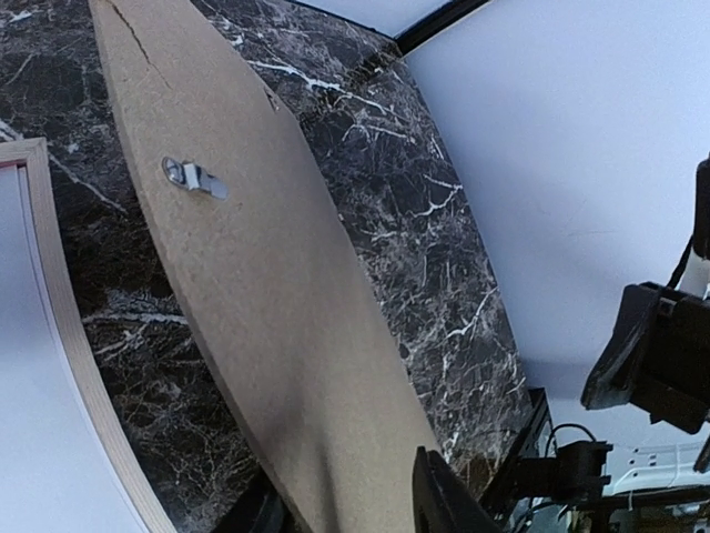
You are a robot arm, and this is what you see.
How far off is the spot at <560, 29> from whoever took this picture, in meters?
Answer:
Approximately 0.483 m.
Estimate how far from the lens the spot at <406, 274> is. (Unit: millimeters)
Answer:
The camera is 421 mm from the spot at <406, 274>.
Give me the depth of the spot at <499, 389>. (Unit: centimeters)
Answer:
I'd say 51.3 cm.
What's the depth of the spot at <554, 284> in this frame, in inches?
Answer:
Approximately 23.5 in.
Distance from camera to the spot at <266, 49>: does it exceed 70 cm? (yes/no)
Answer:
no
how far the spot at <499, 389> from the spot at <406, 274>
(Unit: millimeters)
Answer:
Looks like 252 mm.
